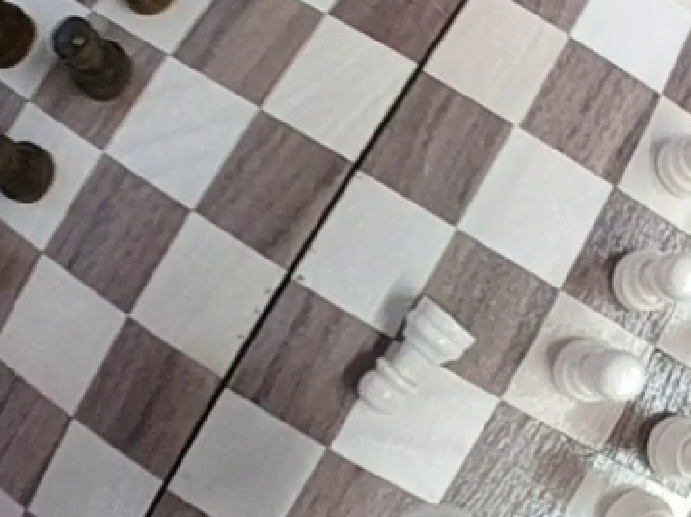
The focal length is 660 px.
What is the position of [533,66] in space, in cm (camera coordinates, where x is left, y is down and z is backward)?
(-4.8, -5.0, -16.2)

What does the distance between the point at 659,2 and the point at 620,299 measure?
0.086 m

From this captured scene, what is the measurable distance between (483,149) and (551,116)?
20 millimetres

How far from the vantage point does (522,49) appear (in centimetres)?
16.2

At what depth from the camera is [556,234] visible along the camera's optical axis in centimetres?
15.8

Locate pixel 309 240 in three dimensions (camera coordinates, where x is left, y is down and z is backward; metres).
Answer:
(0.009, -0.004, -0.160)

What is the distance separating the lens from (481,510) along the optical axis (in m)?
0.152

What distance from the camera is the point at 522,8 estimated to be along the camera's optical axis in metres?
0.163

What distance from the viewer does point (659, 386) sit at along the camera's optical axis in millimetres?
154

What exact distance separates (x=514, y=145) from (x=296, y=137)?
54mm

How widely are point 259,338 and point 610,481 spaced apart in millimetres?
94

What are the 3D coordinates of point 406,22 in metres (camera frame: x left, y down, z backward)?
(-0.015, -0.061, -0.164)

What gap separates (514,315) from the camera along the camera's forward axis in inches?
6.15

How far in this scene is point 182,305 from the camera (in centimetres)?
15.9

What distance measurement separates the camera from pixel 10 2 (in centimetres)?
17.0

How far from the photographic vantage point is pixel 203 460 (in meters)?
0.155

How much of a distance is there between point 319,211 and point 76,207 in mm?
64

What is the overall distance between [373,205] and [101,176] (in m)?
0.071
